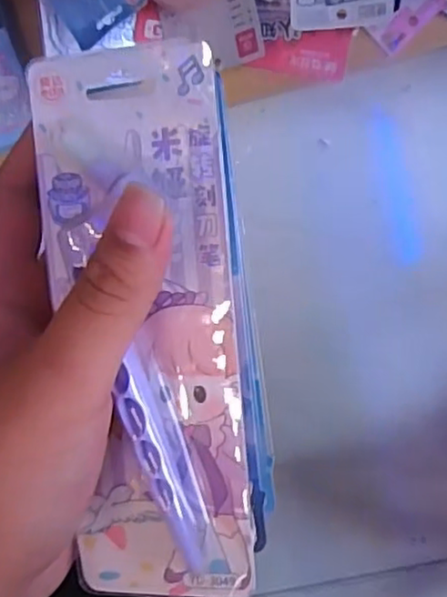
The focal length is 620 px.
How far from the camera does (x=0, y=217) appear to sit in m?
0.23

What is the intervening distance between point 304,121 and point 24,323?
1.514 feet

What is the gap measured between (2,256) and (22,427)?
0.07 metres

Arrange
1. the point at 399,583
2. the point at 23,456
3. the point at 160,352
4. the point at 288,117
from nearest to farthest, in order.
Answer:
the point at 23,456 → the point at 160,352 → the point at 288,117 → the point at 399,583

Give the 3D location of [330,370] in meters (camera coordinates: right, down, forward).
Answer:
(0.109, 0.073, 0.629)

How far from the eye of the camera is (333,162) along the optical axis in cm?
61.4

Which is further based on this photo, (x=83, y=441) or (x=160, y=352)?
(x=160, y=352)

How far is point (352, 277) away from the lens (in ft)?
2.06

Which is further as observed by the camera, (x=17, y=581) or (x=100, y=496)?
(x=100, y=496)

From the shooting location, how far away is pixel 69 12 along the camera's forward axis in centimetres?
45.6

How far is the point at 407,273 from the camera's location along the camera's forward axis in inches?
24.33

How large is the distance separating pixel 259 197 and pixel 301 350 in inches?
6.34

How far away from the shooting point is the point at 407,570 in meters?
0.67

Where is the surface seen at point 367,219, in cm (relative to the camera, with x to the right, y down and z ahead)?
(14.7, -8.0, 61.9)

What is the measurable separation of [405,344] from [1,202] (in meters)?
0.48

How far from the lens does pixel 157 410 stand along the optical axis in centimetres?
21.2

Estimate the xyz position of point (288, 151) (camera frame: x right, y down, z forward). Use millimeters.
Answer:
(65, -148, 612)

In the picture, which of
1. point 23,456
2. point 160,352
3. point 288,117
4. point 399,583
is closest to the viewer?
point 23,456

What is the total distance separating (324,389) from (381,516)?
151 millimetres

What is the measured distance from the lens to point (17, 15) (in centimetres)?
51.4

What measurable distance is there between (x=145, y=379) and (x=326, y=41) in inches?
14.39

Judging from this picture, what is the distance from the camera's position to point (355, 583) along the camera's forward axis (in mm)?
675

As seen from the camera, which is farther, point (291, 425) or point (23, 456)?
point (291, 425)
